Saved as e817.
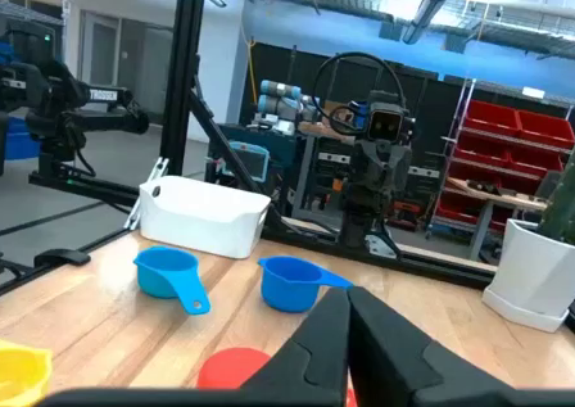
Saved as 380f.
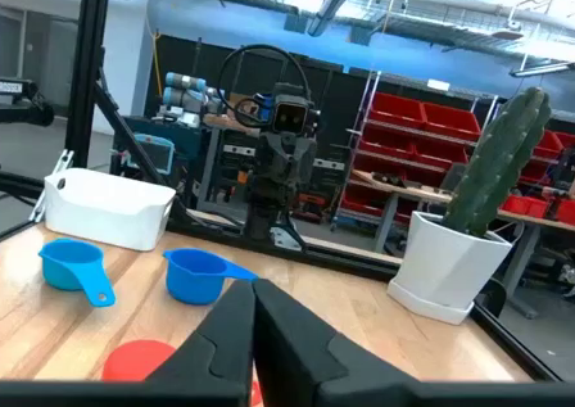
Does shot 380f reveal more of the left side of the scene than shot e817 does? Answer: no
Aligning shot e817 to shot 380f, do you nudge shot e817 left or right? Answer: left
